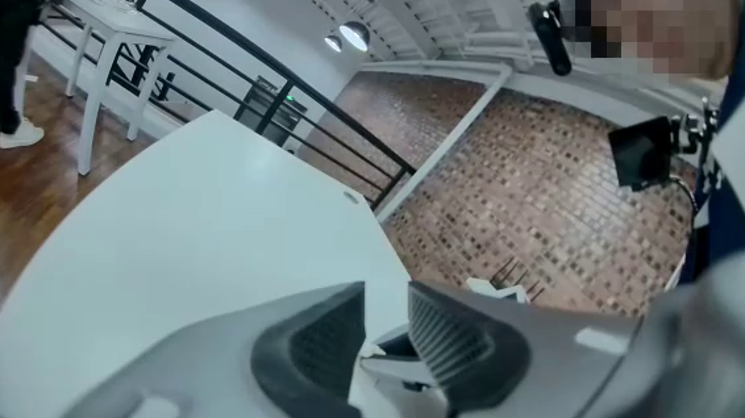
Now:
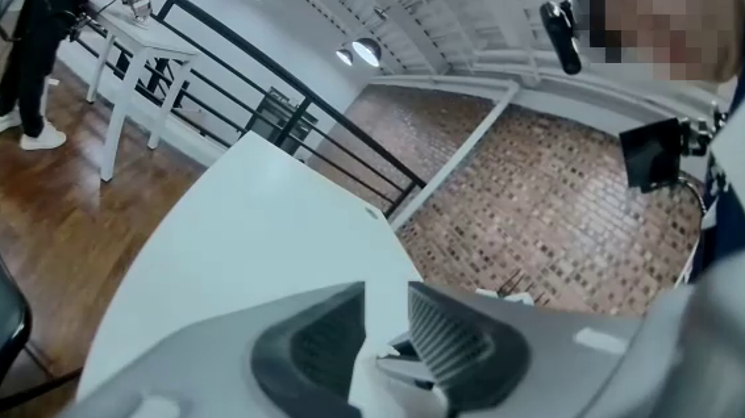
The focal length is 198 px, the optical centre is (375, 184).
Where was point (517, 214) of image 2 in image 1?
[510, 201]
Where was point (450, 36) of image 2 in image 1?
[441, 19]
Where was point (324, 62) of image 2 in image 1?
[313, 50]
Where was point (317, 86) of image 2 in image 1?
[306, 73]
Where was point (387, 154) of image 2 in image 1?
[375, 139]
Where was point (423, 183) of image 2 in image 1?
[413, 169]
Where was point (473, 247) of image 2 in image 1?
[464, 235]
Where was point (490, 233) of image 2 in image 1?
[482, 219]
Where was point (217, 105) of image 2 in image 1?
[203, 96]
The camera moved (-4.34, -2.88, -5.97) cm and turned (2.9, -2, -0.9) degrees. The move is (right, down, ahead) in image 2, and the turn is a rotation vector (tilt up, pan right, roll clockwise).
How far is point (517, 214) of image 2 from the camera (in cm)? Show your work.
Same point in image 1: (510, 201)
Lens distortion: too large to triangulate
Depth ~ 130.1 cm
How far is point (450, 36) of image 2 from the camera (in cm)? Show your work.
Same point in image 1: (441, 19)
Lens distortion: too large to triangulate
Depth ~ 216.1 cm
